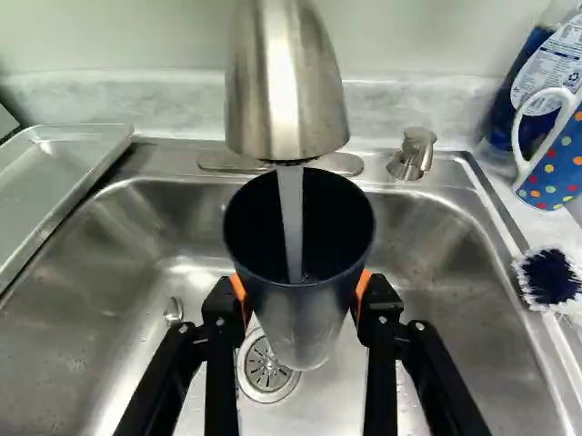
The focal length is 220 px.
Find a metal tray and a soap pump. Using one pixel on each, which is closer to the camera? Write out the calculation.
Metal tray: at (55, 178), depth ≈ 32.5 cm
Soap pump: at (416, 153), depth ≈ 29.2 cm
Comparison: 29.2 < 32.5
Closer: soap pump
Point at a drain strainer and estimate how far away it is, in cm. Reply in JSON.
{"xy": [267, 365], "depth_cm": 37.0}
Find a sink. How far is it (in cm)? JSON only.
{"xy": [83, 245], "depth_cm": 29.5}
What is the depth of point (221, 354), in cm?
10.5
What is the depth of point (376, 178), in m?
0.33
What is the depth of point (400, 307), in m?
0.13
